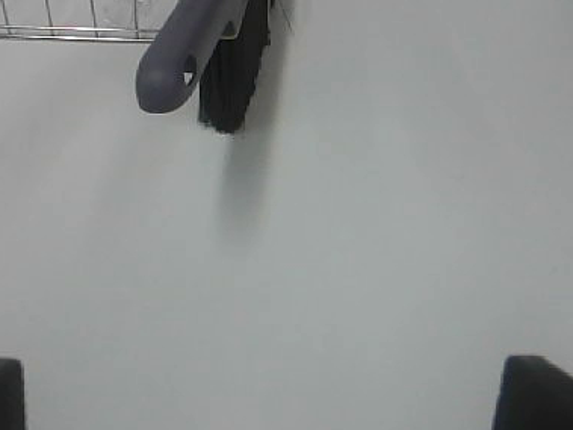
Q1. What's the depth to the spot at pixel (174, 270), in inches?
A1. 17.9 in

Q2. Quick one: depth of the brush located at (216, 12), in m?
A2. 0.441 m

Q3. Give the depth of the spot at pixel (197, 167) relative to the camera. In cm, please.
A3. 52.0 cm

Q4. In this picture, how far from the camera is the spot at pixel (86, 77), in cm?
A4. 58.8 cm

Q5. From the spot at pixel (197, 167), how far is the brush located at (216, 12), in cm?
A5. 11.8 cm

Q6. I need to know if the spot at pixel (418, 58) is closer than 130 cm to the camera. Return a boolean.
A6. true

